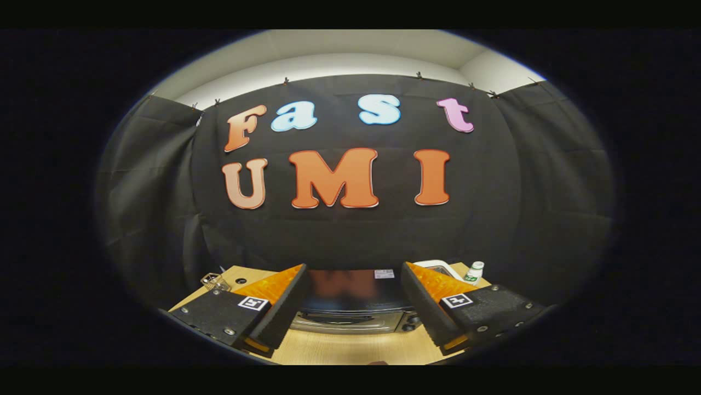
depth at the surface at <459, 250> (centimetres): 83
sensor-to-surface at <441, 242> distance (centimetres): 82
the surface at <476, 244> depth from viewpoint (centimetres): 81
